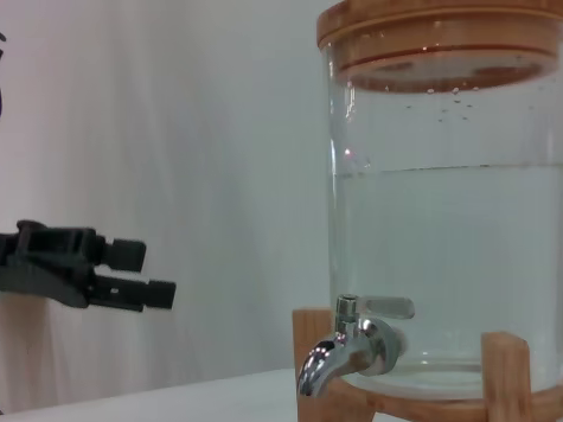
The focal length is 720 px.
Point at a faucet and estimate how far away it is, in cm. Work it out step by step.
Location: (364, 346)
Edge pixels: (331, 334), (392, 367)
Span in pixels = √((392 - 331)² + (367 - 334)²) = 69 px
Physical span ≈ 4.1 cm
Depth = focal length × physical span / span in pixels = 720 × 4.1 / 69 = 42.8 cm
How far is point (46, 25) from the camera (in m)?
1.737
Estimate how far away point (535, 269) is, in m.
0.397
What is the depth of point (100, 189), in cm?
153.3
